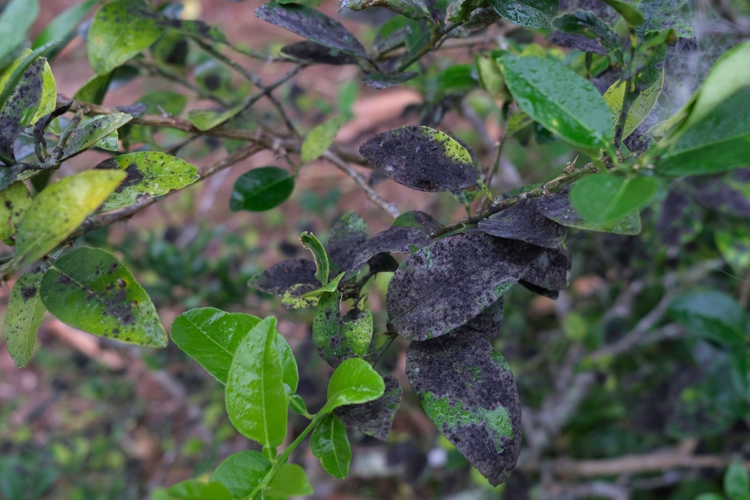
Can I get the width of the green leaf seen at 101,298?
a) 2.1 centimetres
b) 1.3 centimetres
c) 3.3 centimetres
c) 3.3 centimetres
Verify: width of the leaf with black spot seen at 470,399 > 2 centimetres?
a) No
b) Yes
b) Yes
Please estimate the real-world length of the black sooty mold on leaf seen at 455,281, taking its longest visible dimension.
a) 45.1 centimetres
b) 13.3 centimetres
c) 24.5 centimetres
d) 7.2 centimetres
d) 7.2 centimetres
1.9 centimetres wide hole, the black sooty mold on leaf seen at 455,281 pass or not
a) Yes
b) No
b) No
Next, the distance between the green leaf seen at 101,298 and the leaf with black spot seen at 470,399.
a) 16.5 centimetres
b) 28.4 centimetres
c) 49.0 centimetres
a) 16.5 centimetres
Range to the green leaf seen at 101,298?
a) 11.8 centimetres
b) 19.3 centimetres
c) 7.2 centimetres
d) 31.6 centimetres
d) 31.6 centimetres
